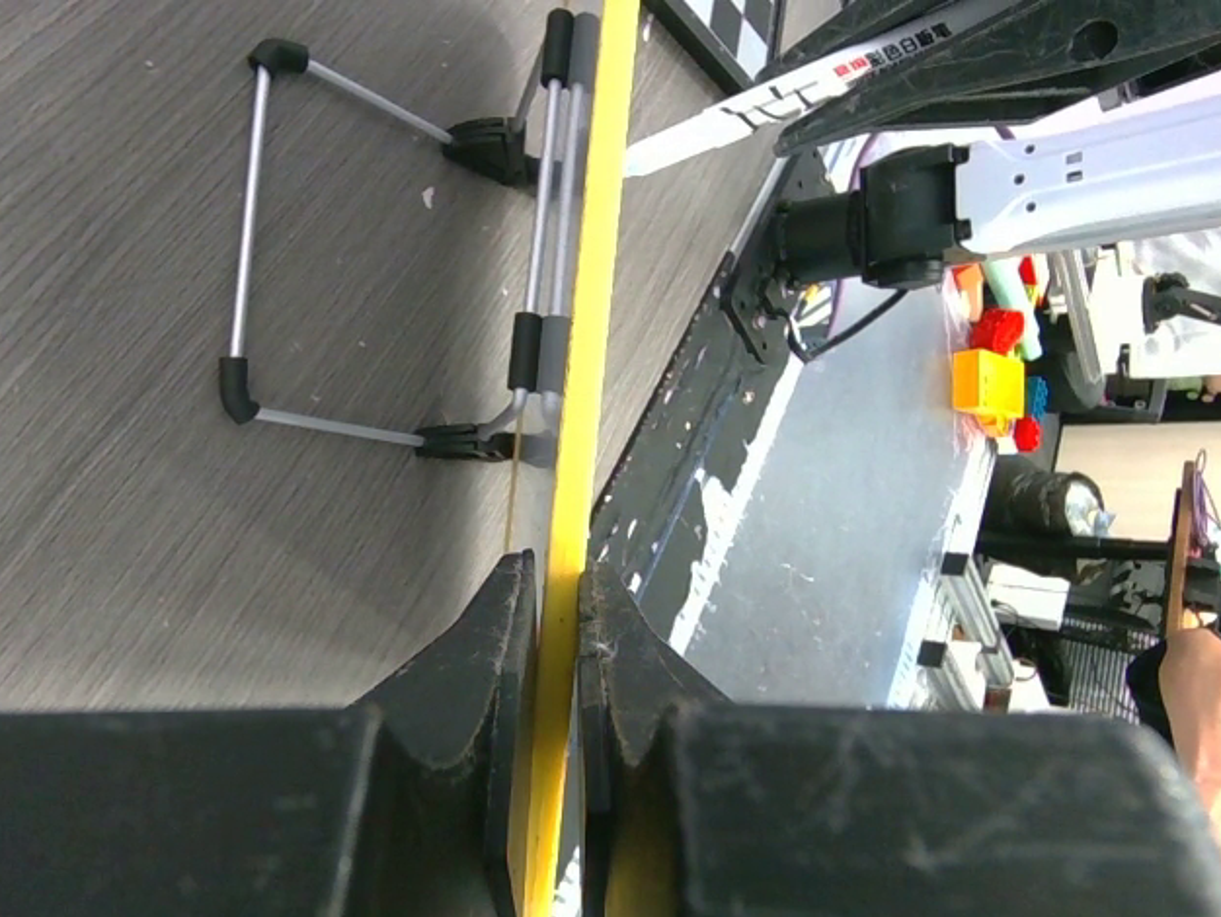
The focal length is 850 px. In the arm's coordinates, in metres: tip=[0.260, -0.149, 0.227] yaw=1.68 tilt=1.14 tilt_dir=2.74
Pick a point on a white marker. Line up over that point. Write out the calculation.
White marker: pixel (790, 96)
Spot straight below the gripper: (111, 541)
Offset right in the image ≈ 0.080 m
Offset up in the image ≈ 0.114 m
Image right, in the arm's axes = (cos(yaw), sin(yaw)) = (cos(1.68), sin(1.68)) = (-0.109, 0.994)
Image up, in the arm's axes = (-sin(yaw), cos(yaw)) = (-0.994, -0.109)
Move = offset right × image right + offset up × image up = 0.080 × (-0.109, 0.994) + 0.114 × (-0.994, -0.109) = (-0.122, 0.067) m
New position = tip + move = (0.260, -0.149) + (-0.122, 0.067) = (0.138, -0.082) m
Distance to move = √((-0.122)² + 0.067²) = 0.139 m
Lined up to begin with (within 0.02 m)? 0.139 ≥ 0.02, so no
